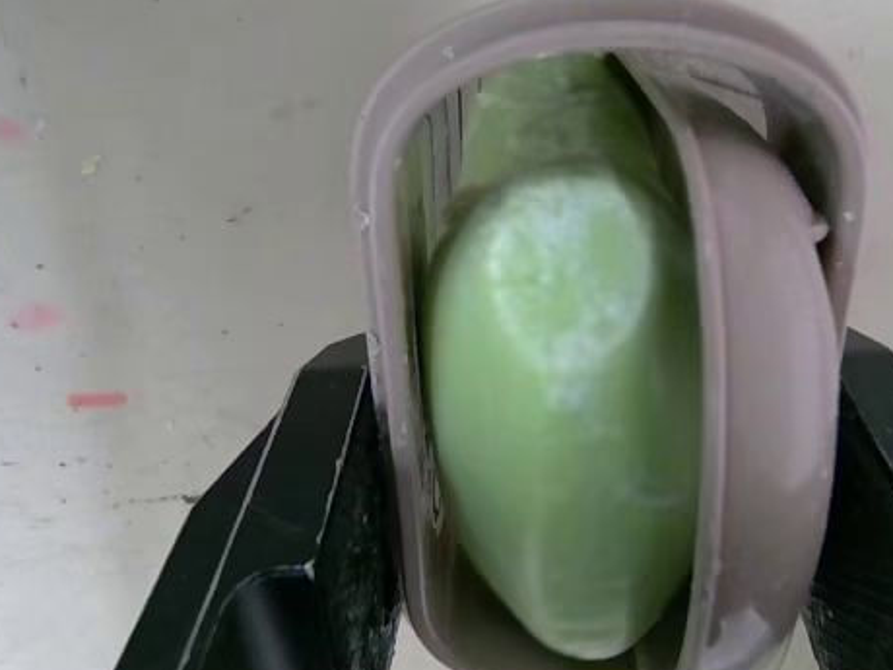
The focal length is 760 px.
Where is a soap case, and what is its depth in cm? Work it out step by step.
Location: (744, 189)
Edges: (370, 330), (839, 356)
Size in the image = sqrt((839 - 370)^2 + (356 - 330)^2) = 470 px
True size ≈ 3.9 cm
Distance from the camera = focal length * true size / size in the image = 760 * 3.9 / 470 = 6.3 cm
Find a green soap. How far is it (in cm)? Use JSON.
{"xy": [560, 319], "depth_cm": 5.9}
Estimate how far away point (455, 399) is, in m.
0.06
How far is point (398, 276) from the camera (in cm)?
6.5
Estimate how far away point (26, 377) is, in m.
0.14
